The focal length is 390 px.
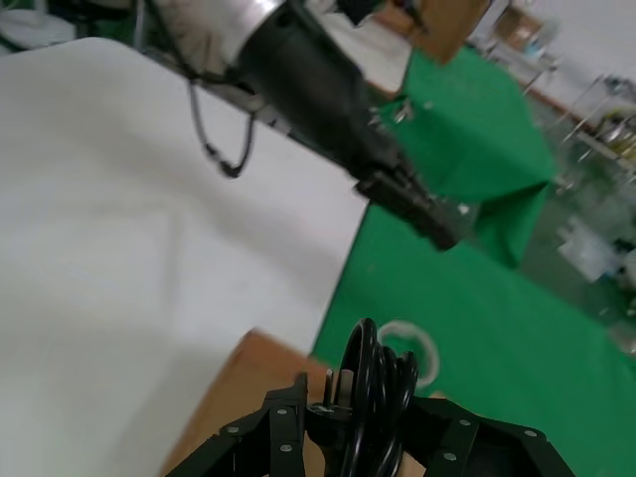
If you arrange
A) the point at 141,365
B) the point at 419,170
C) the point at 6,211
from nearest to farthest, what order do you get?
1. the point at 141,365
2. the point at 6,211
3. the point at 419,170

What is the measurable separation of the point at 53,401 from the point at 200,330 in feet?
0.457

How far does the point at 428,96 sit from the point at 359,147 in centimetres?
106.4

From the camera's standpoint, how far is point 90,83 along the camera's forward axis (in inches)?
24.01

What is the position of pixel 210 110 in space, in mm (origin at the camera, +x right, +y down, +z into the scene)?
(-198, -235, 701)

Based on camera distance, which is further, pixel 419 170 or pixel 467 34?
pixel 467 34

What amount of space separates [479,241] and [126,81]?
1307 mm

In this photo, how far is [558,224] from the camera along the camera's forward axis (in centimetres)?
294.5

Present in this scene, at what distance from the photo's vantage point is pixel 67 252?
0.408 m

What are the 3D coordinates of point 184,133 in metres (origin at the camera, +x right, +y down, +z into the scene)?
(-0.219, -0.173, 0.626)

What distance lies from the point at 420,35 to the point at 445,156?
67.7cm

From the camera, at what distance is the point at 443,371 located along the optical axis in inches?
20.64

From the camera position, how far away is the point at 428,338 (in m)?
0.553

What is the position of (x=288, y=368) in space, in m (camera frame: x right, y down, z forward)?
(-0.032, 0.130, 0.398)

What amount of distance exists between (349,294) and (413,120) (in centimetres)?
86.5

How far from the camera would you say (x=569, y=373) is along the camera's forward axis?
635mm

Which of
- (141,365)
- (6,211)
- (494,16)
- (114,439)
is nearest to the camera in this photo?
(114,439)

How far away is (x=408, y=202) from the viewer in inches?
13.03

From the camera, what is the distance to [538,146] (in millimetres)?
1389

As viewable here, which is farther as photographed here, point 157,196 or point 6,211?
point 157,196

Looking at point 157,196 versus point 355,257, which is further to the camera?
point 355,257

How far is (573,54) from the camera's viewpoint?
174.56 inches

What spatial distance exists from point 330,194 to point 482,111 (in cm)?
97.4
